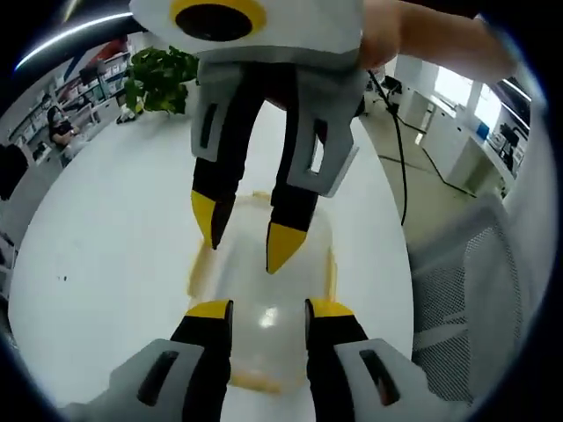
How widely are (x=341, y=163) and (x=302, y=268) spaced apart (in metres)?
0.169

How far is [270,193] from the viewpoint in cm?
29.5

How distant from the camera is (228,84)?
0.077m

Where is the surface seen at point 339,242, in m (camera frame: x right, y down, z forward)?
(0.085, 0.040, 0.244)

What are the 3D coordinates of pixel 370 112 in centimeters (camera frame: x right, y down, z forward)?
(164.4, -179.4, 265.6)

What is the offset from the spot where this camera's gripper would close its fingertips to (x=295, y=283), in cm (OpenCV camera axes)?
(2.3, 3.2, 8.4)

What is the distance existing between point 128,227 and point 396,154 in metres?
2.444

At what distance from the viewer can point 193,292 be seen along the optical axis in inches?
7.67

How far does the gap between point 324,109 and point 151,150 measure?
0.493 metres

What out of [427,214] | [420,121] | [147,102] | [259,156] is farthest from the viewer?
[420,121]

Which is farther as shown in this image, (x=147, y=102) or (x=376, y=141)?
(x=376, y=141)

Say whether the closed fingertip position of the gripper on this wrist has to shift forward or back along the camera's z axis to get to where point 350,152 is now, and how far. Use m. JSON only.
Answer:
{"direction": "back", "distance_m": 0.050}

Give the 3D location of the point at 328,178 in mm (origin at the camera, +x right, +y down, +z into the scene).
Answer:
(23, -16, 82)

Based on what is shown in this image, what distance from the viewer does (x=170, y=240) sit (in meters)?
0.237

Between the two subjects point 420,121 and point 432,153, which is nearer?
point 432,153

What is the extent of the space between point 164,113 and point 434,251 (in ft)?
2.947

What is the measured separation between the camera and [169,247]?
23.0 cm

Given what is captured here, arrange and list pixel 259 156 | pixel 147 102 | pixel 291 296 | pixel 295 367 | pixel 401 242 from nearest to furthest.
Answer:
pixel 295 367 < pixel 291 296 < pixel 401 242 < pixel 259 156 < pixel 147 102

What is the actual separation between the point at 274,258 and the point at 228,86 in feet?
0.328

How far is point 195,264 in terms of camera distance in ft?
0.716

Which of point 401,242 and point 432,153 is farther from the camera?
point 432,153

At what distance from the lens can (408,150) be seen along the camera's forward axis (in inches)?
76.89

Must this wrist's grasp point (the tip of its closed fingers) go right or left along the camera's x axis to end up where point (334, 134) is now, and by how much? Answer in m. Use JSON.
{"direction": "right", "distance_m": 0.027}

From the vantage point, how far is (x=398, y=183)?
1.550 metres

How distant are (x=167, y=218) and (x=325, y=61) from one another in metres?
0.293

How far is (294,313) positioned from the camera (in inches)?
7.34

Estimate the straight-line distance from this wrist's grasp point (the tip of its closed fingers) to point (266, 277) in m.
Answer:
0.093
